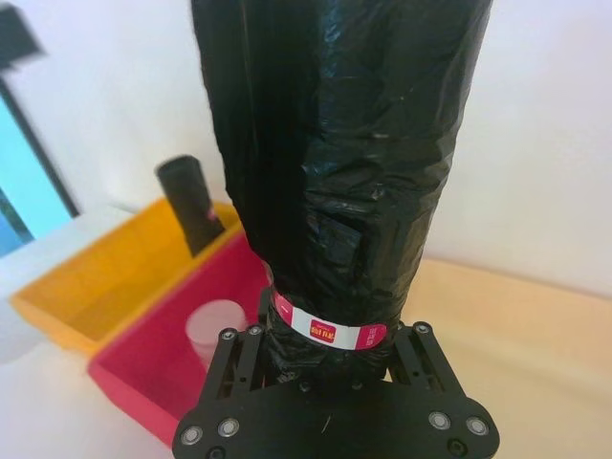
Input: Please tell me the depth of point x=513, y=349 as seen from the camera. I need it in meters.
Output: around 0.33 m
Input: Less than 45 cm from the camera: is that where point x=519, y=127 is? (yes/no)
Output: yes
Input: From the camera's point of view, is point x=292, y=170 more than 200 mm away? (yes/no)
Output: no
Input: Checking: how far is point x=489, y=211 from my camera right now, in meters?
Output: around 0.31 m
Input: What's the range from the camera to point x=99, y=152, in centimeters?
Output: around 65 cm
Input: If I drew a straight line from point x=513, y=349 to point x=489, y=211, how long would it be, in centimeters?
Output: around 13 cm
